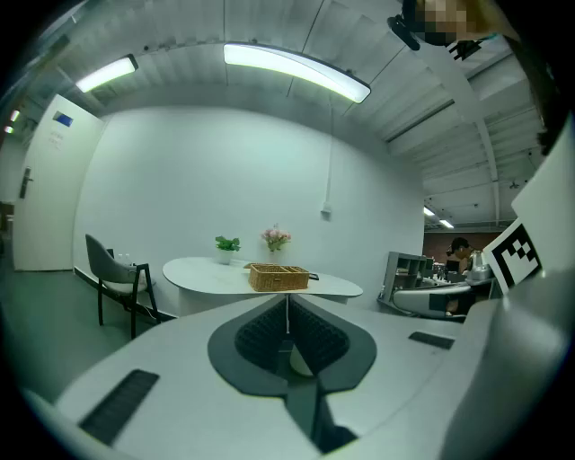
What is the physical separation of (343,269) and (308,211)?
734 mm

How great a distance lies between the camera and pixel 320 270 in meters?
1.294

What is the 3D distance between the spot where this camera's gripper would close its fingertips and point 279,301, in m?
0.020

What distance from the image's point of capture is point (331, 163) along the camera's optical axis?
138.3 centimetres

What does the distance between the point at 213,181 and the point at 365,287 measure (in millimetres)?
1992

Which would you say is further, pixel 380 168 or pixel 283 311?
pixel 380 168

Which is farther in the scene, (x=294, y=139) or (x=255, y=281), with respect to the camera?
(x=294, y=139)

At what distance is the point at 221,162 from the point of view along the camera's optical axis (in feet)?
3.598

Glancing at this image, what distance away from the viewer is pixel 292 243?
4.045 feet

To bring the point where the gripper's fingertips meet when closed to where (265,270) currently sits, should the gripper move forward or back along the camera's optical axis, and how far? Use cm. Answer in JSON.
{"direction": "forward", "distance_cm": 62.7}

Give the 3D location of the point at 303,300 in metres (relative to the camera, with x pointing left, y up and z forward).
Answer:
(-0.011, -0.054, 0.095)

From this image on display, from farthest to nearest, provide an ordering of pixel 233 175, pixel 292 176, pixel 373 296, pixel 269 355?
1. pixel 373 296
2. pixel 292 176
3. pixel 233 175
4. pixel 269 355

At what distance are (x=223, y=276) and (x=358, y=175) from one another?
5.571 ft

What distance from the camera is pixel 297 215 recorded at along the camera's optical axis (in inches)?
49.51

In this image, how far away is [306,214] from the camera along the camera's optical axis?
1282mm

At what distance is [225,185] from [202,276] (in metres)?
0.810

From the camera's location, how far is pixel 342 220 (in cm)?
138.6

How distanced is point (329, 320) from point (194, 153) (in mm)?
1529

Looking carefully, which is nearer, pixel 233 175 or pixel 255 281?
pixel 255 281

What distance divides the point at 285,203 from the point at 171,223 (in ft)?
3.418

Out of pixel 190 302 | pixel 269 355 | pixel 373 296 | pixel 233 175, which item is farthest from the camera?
pixel 373 296

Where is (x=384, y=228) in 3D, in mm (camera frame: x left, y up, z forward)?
(-1249, 6, 1562)

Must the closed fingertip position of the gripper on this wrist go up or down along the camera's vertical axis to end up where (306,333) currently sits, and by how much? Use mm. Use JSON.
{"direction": "down", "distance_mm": 19}

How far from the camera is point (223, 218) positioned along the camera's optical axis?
108.9 cm

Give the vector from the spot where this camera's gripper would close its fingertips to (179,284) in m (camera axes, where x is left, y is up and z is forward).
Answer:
(0.451, -0.172, 0.334)

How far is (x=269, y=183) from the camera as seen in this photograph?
119.9 centimetres

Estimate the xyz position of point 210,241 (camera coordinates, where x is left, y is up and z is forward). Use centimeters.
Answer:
(65.5, -10.3, 105.6)
